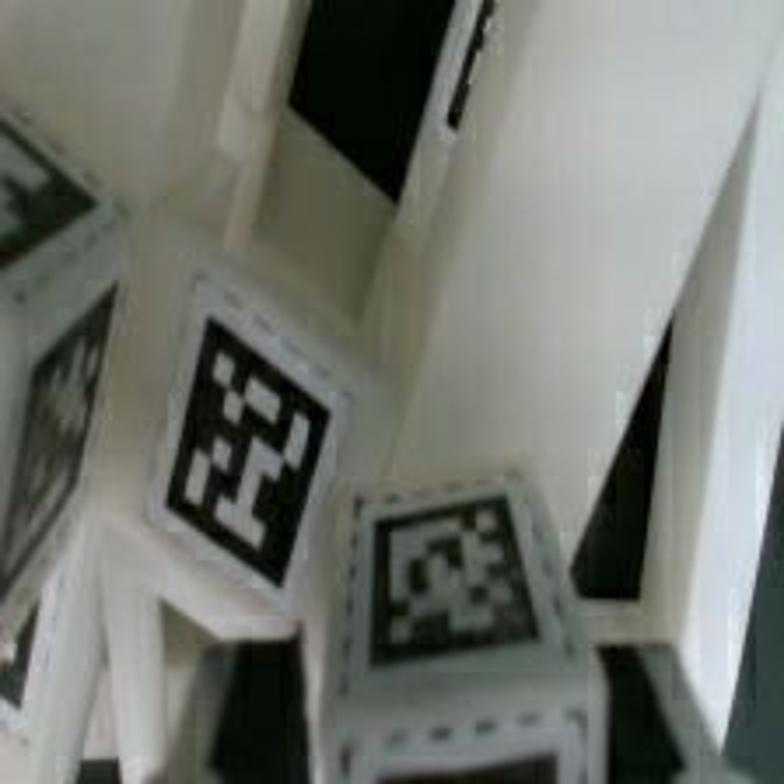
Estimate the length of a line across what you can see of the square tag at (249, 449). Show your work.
Physical size ≈ 2.5 cm
Edge pixels: (169, 430), (333, 469)
Size in pixels = √((333 − 169)² + (469 − 430)²) = 169 px
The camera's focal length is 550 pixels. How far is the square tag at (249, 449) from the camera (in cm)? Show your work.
Distance from the camera = focal length × physical size ÷ size in pixels = 550 × 2.5 ÷ 169 = 8.1 cm
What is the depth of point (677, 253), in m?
0.079
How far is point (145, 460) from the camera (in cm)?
8.7
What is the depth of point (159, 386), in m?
0.084
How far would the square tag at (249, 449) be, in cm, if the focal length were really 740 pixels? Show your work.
Distance from the camera = focal length × physical size ÷ size in pixels = 740 × 2.5 ÷ 169 = 10.9 cm
